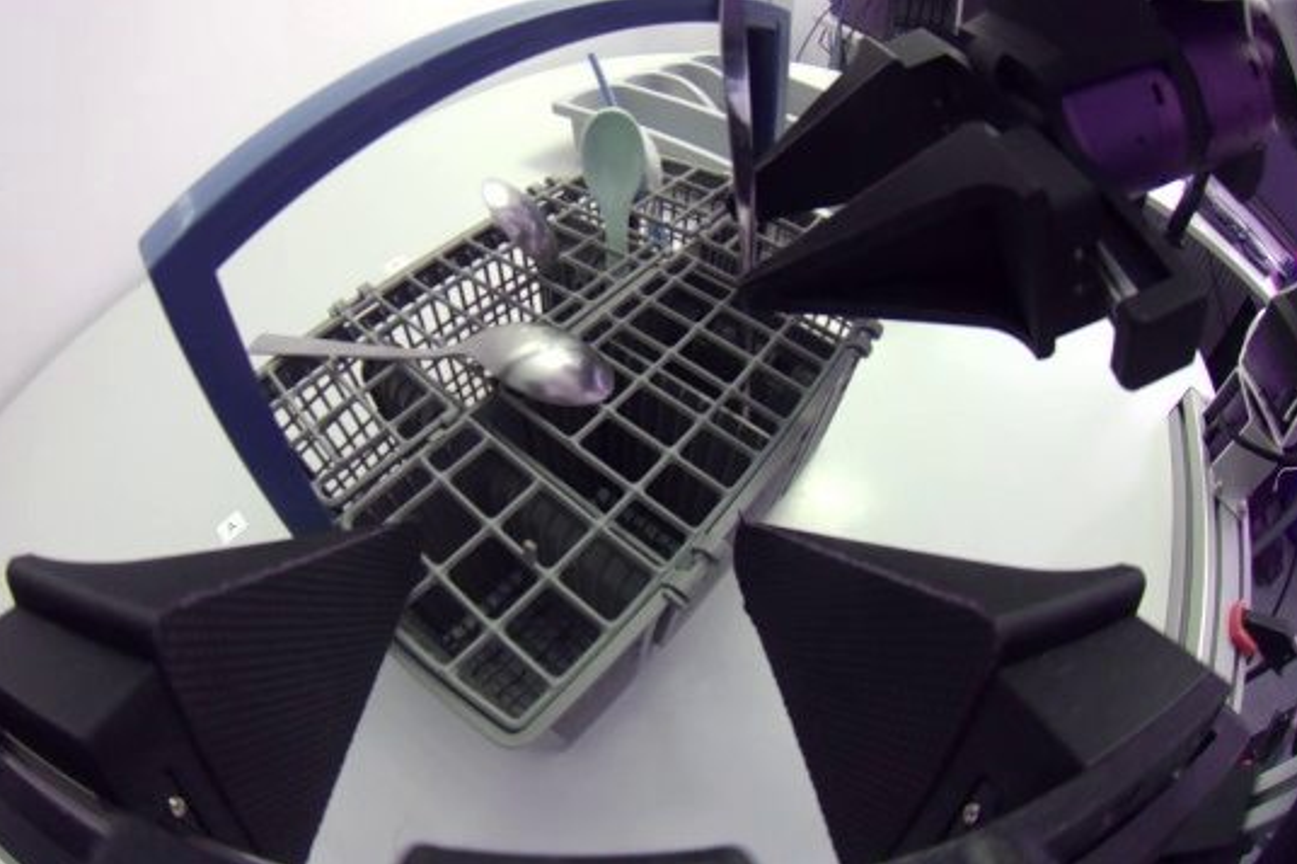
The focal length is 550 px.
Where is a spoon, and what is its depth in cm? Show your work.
Pixel: (519, 219)
Edges: (486, 181), (555, 259)
Apparent size = √((555 − 486)² + (259 − 181)²) = 104 px
Actual size ≈ 3.4 cm
Depth = focal length × actual size / apparent size = 550 × 3.4 / 104 = 18.0 cm
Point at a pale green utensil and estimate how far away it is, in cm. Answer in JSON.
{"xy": [610, 139], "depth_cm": 18.2}
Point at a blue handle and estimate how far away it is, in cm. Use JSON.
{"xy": [332, 127], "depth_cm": 7.4}
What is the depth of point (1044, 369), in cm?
30.1
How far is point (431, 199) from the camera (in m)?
0.467
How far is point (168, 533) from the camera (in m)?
0.256
